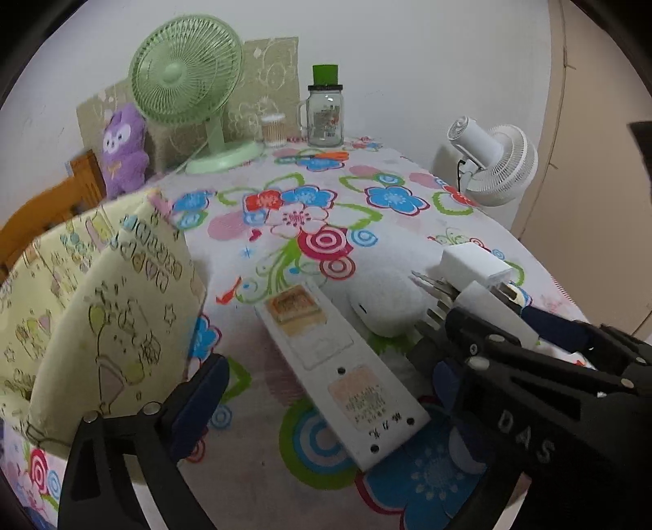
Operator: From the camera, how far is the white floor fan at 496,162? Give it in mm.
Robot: 526 mm
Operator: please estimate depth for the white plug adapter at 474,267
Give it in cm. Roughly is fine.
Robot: 15 cm
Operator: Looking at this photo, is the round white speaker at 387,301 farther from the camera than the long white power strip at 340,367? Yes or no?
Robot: yes
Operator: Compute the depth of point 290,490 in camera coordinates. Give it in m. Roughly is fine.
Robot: 0.10 m
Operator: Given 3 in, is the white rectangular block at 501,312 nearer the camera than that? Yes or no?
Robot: no
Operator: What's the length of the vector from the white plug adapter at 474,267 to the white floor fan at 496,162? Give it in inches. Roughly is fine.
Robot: 25 in
